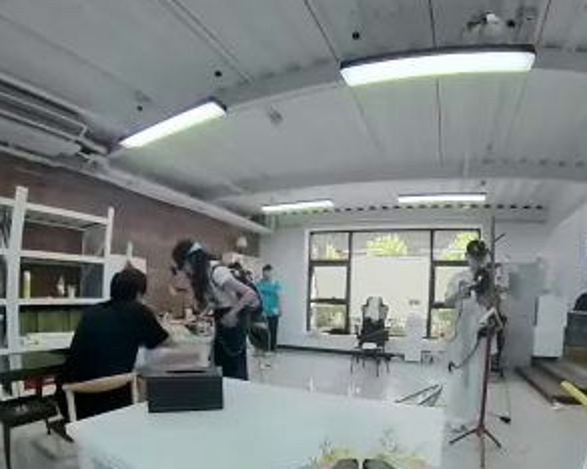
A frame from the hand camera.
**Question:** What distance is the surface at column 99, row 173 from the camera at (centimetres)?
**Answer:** Approximately 362 centimetres.

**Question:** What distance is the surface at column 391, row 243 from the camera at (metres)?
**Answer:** Approximately 4.97 metres.

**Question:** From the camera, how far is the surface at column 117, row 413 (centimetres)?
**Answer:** Approximately 67 centimetres.

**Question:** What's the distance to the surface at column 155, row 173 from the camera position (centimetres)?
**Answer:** Approximately 457 centimetres.

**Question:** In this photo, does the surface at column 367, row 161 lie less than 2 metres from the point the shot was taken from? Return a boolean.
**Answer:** False

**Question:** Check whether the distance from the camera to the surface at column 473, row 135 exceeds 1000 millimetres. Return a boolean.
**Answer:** True

